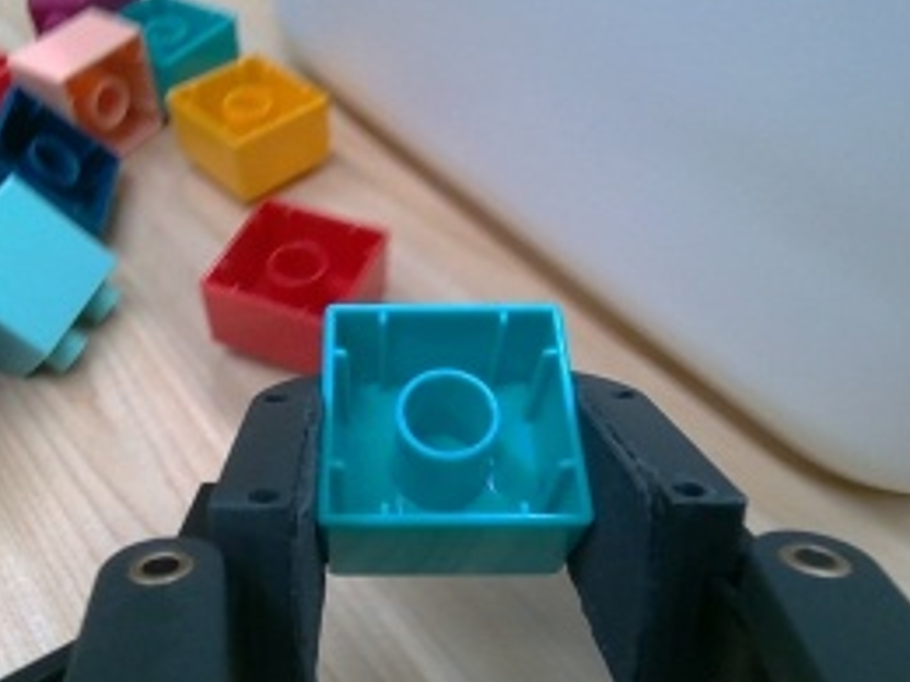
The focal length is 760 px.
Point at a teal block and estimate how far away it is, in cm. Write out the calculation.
Position in the image: (411, 477)
Edge pixels: (455, 306), (455, 571)
Span in pixels = 571 - 306 = 265 px
True span: about 3.5 cm
Distance from the camera = focal length * true span / span in pixels = 760 * 3.5 / 265 = 10.0 cm
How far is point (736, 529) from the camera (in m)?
0.072
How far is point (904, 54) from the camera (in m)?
0.101
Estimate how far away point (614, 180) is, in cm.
15.6
